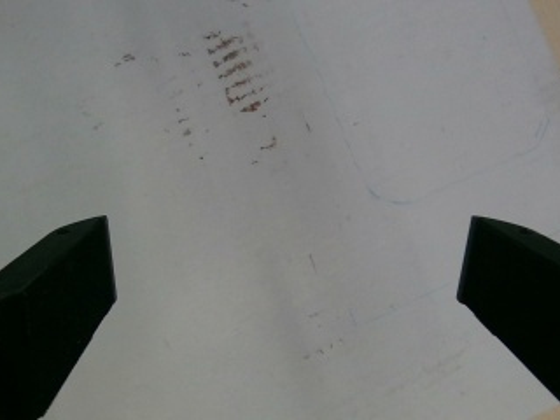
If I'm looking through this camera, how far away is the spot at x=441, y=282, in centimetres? about 31.4 centimetres
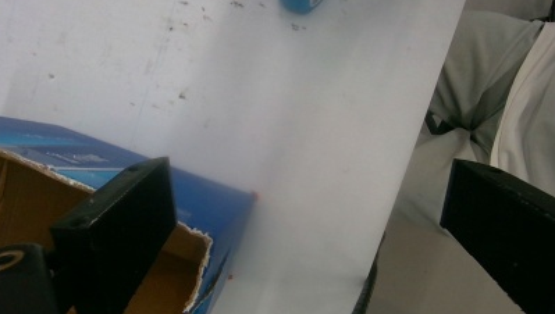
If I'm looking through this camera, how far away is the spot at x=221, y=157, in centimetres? about 33.3 centimetres
